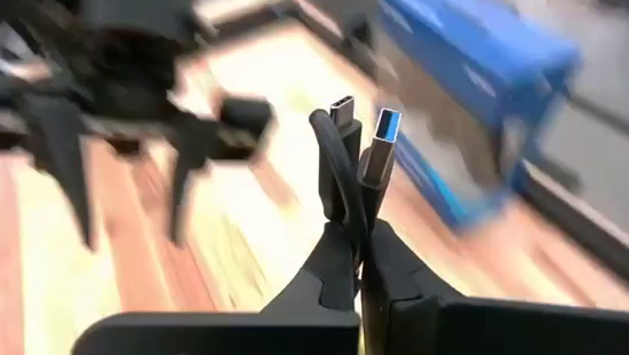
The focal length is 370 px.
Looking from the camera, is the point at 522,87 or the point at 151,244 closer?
the point at 522,87

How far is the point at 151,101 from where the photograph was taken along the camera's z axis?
8.97 inches

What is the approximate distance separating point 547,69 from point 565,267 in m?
0.197

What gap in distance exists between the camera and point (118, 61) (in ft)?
0.698

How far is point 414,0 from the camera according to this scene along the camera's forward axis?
1.035ft

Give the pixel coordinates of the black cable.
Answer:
(341,156)

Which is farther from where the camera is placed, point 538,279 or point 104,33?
point 538,279

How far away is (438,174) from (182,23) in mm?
272

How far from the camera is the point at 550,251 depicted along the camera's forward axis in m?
0.351

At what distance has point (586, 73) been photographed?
1.977 m

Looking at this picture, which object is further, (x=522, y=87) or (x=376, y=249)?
(x=522, y=87)

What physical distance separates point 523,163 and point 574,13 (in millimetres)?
2740

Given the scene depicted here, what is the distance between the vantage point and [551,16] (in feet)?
7.735

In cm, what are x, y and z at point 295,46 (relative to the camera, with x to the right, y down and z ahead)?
(-3.3, -23.0, 64.8)

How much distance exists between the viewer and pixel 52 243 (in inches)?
15.84

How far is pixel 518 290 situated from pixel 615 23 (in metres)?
2.733

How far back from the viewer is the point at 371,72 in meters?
0.566

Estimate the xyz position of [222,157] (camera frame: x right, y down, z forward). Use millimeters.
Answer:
(-69, -15, 274)
